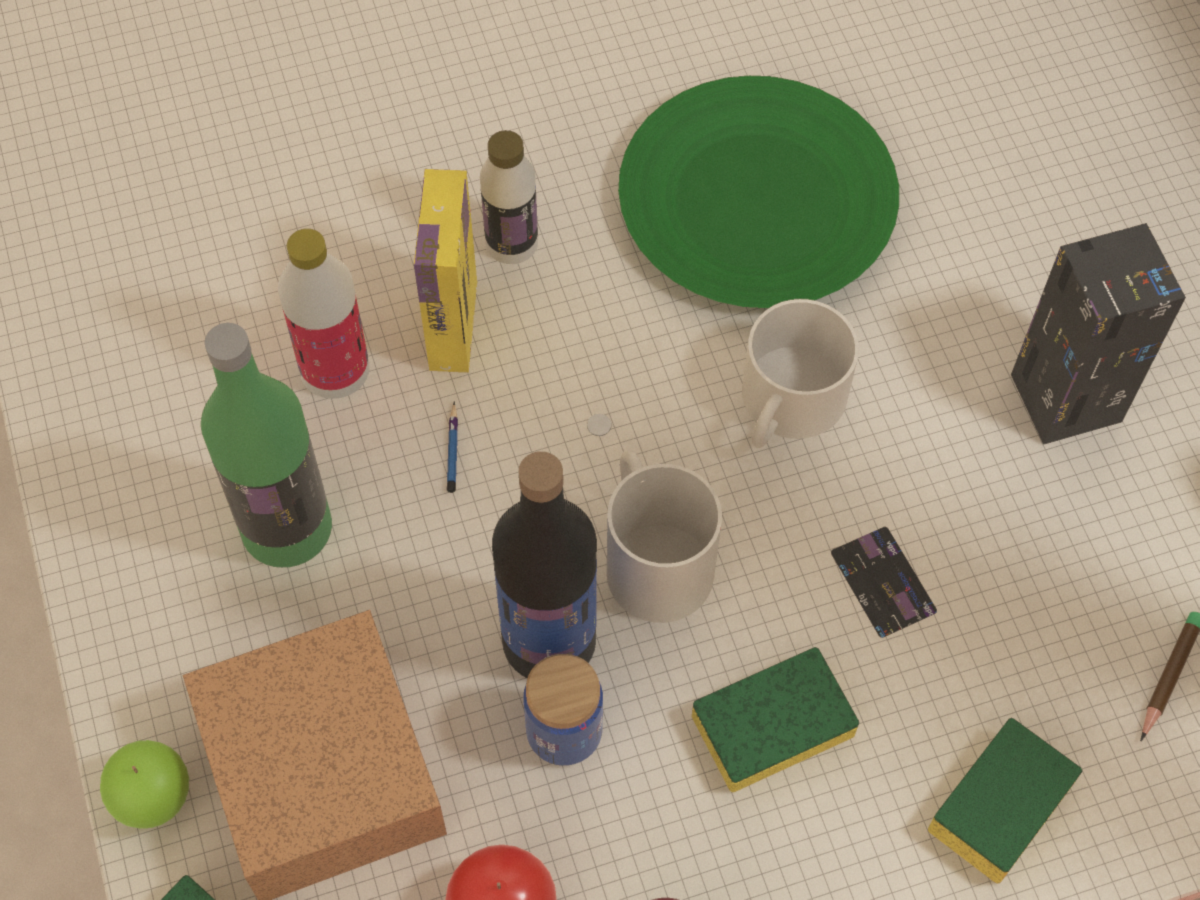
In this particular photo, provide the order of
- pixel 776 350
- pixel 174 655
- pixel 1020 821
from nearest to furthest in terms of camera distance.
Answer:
1. pixel 1020 821
2. pixel 174 655
3. pixel 776 350

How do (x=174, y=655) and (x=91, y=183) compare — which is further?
(x=91, y=183)

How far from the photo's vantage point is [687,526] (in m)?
1.608

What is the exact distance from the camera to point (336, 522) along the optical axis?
1.626m

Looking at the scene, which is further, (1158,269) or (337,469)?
(337,469)

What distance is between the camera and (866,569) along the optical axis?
5.274ft

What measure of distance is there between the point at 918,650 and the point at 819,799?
15.1 centimetres

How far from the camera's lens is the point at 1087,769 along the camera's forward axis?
1.531 meters

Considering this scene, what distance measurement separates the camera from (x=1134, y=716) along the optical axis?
5.089 feet

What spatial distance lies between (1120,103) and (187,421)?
35.54 inches

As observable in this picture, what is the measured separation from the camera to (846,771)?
1.529 m

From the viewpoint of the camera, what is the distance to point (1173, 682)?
1.552 meters

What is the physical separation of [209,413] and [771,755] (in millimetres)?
497

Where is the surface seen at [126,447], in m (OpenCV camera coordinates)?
(-0.400, -0.002, 1.657)

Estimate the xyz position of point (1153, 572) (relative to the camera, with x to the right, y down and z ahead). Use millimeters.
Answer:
(454, 101, 1608)

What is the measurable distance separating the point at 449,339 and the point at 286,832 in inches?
17.37

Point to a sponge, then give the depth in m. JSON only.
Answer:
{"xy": [774, 719], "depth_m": 1.516}

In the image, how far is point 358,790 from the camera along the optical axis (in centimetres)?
144.1

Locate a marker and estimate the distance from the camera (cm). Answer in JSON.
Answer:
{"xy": [1172, 671], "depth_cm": 155.5}
